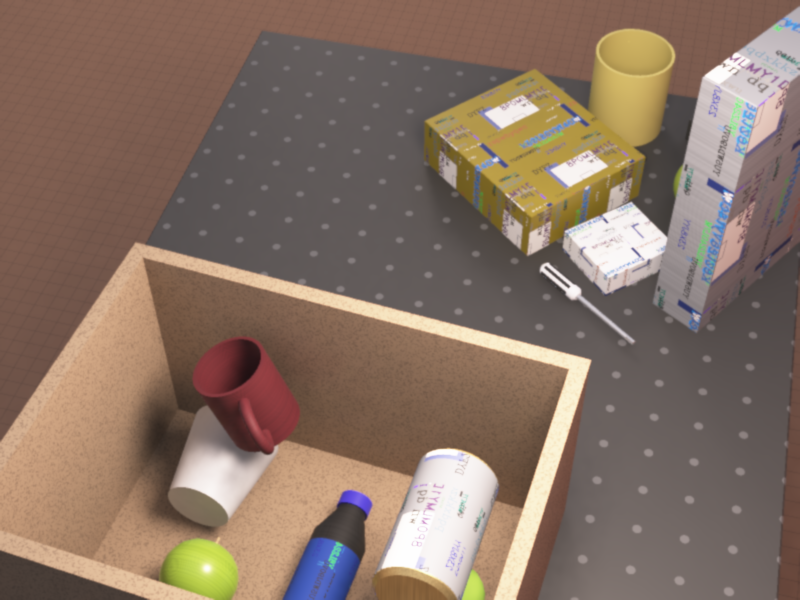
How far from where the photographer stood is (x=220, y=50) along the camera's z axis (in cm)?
260.4

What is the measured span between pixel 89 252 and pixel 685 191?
1.326m

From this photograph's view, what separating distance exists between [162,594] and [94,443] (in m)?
0.243

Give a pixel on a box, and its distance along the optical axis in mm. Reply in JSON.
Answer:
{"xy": [532, 160], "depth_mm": 1372}

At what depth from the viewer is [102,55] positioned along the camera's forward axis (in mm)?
2595

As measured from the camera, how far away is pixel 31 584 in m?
0.901

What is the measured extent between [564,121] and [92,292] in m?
1.051

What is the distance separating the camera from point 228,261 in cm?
135.7

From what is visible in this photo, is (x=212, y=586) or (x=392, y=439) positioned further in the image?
(x=392, y=439)

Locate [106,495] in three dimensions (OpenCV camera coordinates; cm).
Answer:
(-26.1, 17.4, 110.8)

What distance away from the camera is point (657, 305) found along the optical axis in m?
1.308

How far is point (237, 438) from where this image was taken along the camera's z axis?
42.08 inches

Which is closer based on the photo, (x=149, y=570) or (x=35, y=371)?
(x=149, y=570)

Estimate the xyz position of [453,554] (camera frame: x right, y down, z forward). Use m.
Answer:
(0.039, 0.184, 0.899)

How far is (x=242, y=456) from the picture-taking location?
1.104m

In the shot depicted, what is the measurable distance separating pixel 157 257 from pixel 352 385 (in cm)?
20.1

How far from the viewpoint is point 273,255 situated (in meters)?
1.362

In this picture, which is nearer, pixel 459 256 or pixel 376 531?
pixel 376 531
